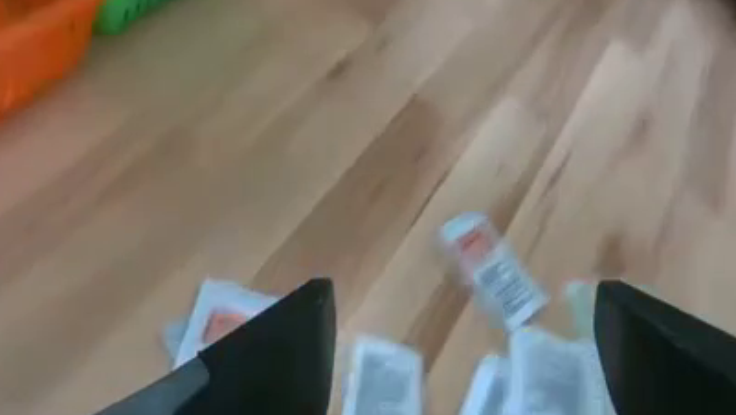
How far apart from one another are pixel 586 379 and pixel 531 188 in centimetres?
11.3

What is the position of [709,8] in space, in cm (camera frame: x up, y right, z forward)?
(19.2, 32.8, 54.3)

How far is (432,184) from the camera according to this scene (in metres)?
0.321

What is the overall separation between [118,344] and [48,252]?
45 millimetres

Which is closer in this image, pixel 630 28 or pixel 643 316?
pixel 643 316

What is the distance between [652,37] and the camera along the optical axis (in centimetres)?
47.8

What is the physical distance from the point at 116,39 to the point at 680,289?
342 mm

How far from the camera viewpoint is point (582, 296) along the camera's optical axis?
0.319m

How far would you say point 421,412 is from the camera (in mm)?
258

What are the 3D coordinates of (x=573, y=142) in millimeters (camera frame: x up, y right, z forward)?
(42, 134, 378)

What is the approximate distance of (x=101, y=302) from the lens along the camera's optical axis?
0.775ft

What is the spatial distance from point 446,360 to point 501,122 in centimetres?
16.0

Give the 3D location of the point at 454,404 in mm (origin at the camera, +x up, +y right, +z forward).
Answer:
(-89, 39, 264)

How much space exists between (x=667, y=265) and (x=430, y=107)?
17.7 centimetres

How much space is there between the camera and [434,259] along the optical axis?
11.73 inches

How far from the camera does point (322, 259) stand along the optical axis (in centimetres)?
27.6

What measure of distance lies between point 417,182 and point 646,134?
0.201 meters

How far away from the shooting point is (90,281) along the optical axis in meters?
0.239

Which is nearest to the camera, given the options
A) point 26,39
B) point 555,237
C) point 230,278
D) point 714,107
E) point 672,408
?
point 672,408

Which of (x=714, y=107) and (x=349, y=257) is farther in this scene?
(x=714, y=107)

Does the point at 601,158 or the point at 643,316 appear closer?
the point at 643,316

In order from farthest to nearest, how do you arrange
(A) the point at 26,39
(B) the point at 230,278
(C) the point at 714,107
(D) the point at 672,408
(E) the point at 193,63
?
(C) the point at 714,107
(E) the point at 193,63
(B) the point at 230,278
(A) the point at 26,39
(D) the point at 672,408

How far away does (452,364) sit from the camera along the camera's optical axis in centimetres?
27.3
